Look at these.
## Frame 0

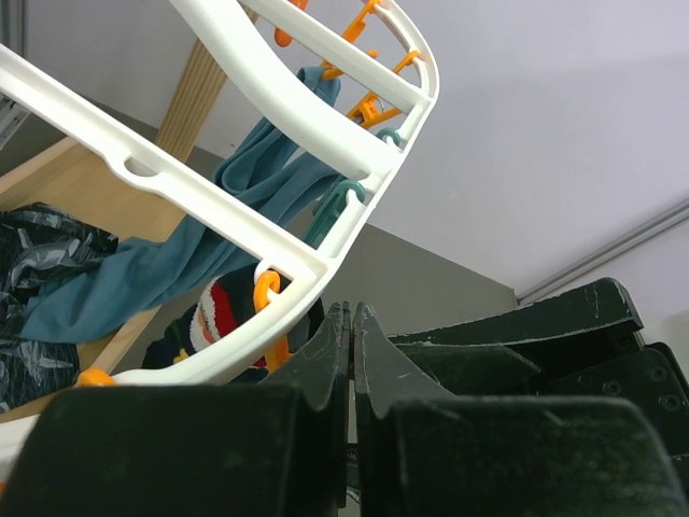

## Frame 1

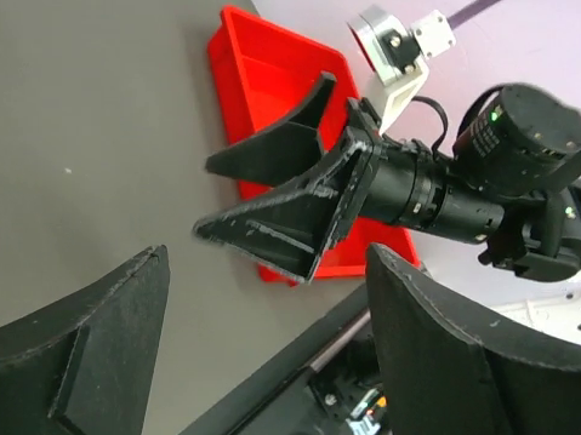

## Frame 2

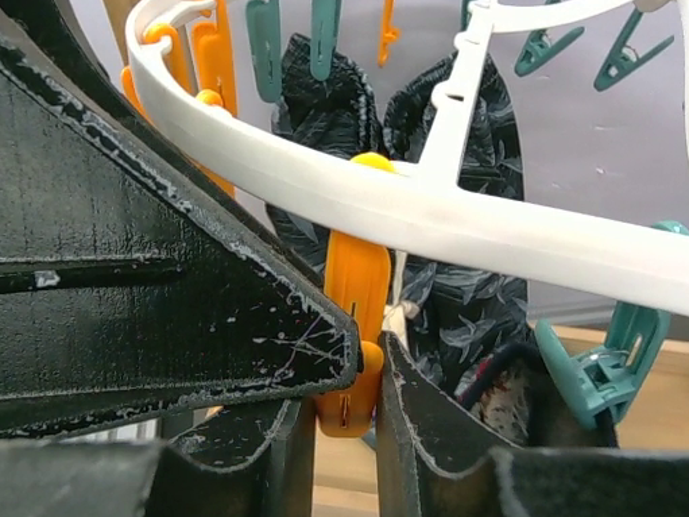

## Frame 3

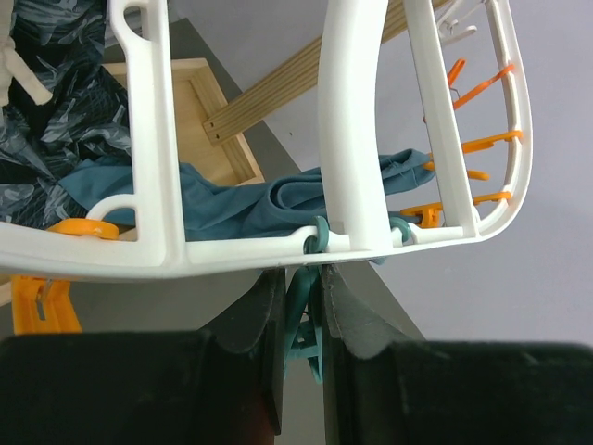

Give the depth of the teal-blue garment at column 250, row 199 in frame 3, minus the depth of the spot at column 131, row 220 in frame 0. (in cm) -23.3 cm.
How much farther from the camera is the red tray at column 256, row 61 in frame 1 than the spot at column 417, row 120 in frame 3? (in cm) 21.4 cm.
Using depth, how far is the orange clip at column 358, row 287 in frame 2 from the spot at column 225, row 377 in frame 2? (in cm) Roughly 3.8 cm.
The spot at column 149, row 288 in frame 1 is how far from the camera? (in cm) Roughly 12.7 cm.
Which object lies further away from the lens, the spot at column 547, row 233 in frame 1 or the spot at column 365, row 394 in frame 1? The spot at column 365, row 394 in frame 1.
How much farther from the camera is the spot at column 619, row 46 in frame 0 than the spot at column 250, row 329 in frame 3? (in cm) 54.2 cm.
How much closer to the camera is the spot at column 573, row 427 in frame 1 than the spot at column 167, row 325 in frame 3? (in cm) 46.0 cm.
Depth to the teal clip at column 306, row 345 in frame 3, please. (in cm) Roughly 13.4 cm.
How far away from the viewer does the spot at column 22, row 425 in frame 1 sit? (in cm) Roughly 6.3 cm.
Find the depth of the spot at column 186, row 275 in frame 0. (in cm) Roughly 48.4 cm.
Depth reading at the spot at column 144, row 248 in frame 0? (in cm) Roughly 50.6 cm.
